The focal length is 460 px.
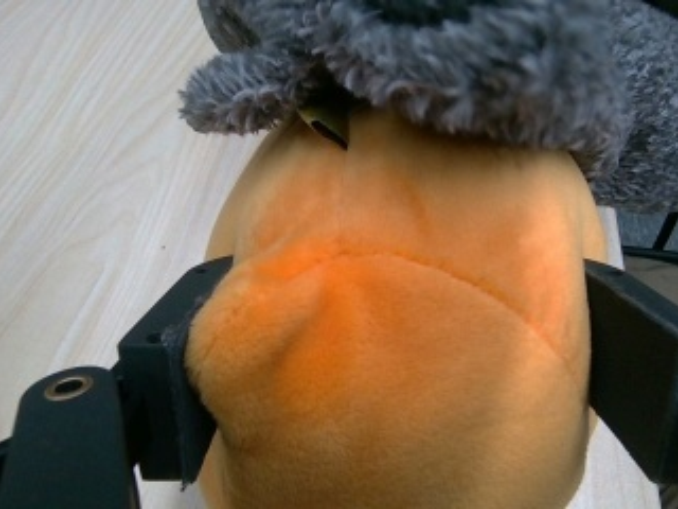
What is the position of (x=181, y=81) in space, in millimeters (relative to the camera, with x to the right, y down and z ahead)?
(-97, -107, 288)

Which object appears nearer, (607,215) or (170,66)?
(607,215)

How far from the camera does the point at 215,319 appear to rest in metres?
0.069

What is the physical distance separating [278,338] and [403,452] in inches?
0.95

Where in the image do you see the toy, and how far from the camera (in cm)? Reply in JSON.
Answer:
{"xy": [388, 350], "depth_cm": 6.7}

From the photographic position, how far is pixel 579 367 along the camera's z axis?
7.5cm

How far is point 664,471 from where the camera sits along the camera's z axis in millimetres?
69

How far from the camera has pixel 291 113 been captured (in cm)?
8.3

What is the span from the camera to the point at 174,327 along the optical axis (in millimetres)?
72

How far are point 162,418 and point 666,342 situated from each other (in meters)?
0.078

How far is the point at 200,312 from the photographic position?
0.245 ft

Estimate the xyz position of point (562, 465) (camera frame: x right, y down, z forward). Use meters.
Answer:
(0.035, 0.033, 0.070)

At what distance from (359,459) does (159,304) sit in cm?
4.2

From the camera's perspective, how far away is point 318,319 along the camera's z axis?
6.8cm

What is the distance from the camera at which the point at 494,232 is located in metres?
0.072

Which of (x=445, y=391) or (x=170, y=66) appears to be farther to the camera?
(x=170, y=66)

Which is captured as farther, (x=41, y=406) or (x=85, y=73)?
(x=85, y=73)

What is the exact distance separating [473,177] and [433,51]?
0.80 inches
